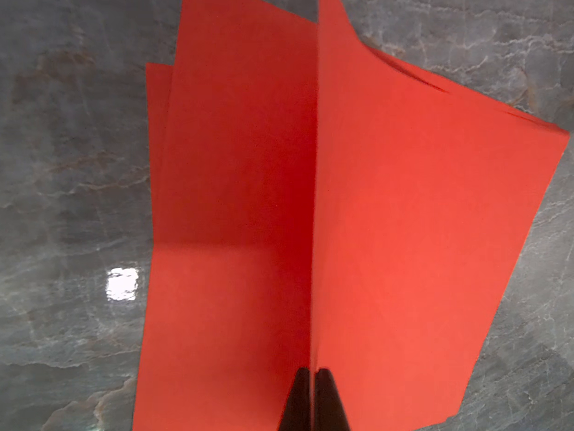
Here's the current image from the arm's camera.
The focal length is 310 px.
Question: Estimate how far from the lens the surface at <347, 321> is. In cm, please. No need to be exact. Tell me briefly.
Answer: Somewhere near 15 cm.

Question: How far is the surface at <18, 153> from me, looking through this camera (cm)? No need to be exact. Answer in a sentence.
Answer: The surface at <18, 153> sits about 10 cm away.

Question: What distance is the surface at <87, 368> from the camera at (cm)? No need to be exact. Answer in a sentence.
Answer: That's 13 cm.

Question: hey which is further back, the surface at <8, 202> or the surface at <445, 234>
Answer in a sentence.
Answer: I'd go with the surface at <445, 234>.

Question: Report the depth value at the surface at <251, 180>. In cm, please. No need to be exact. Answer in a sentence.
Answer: It's roughly 12 cm from the lens.

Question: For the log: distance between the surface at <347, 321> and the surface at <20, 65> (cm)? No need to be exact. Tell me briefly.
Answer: Roughly 15 cm in a straight line.

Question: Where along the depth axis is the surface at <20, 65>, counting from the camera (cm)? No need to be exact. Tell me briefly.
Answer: 9 cm from the camera.

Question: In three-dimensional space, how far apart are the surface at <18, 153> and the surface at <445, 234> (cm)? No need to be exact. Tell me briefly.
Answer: Straight line: 17 cm.

